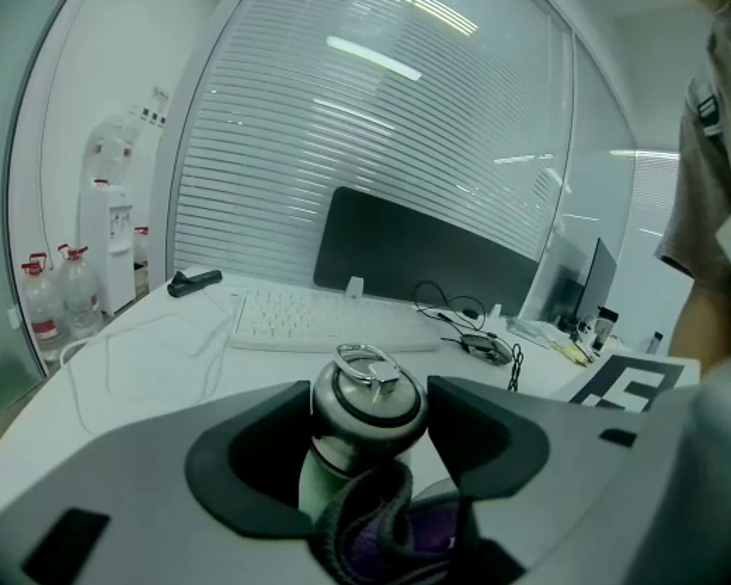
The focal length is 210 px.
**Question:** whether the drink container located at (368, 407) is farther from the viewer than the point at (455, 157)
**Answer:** No

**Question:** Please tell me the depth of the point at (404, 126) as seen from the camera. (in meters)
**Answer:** 0.449 m

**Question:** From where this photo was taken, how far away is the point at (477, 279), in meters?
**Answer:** 0.636 m

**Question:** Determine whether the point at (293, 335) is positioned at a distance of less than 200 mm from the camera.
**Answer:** No

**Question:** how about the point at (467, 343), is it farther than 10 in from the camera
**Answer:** Yes

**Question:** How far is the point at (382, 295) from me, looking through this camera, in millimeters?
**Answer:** 567 mm

